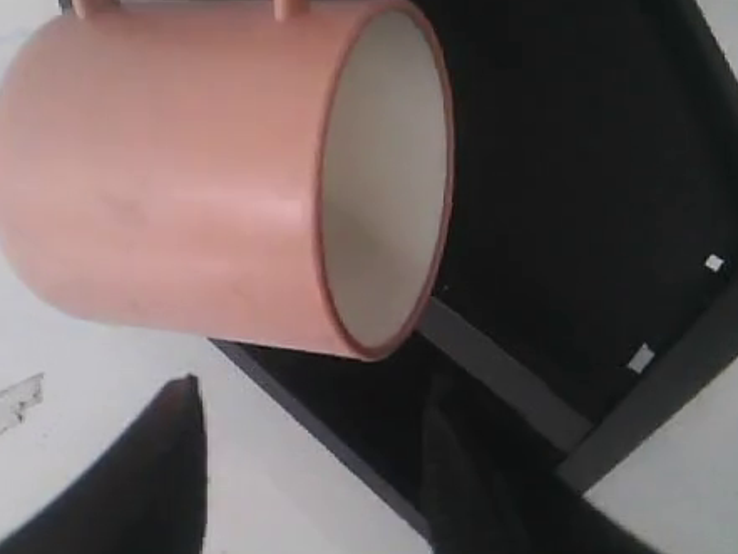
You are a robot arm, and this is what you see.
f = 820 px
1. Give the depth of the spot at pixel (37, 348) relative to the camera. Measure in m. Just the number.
0.399
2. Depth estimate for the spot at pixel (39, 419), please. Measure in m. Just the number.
0.380
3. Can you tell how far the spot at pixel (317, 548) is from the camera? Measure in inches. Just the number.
14.3
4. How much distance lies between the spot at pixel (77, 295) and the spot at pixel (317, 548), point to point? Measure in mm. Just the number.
217
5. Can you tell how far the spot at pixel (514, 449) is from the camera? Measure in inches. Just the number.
3.9
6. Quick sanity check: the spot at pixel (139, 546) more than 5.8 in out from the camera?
no
